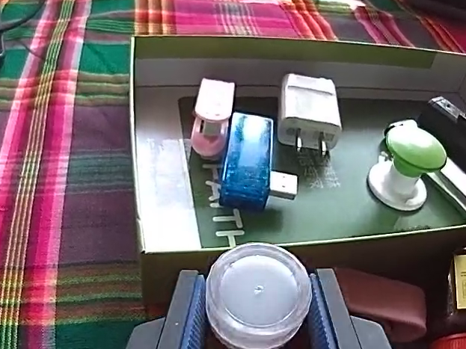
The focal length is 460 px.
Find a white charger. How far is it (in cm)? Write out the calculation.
Location: (310, 109)
Edge pixels: (278, 110), (340, 119)
Size in the image = √((340 − 278)² + (119 − 110)²) = 63 px
Physical size ≈ 3.4 cm
Distance = focal length × physical size ÷ size in the image = 460 × 3.4 ÷ 63 = 24.8 cm
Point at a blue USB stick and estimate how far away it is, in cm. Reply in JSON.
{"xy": [249, 161], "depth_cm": 21.6}
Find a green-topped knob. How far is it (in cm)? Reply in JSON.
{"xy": [407, 166], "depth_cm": 21.3}
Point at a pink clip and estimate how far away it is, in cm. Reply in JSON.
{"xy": [212, 117], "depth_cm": 21.9}
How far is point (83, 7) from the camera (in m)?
0.338
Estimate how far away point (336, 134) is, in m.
0.246
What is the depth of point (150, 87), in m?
0.269
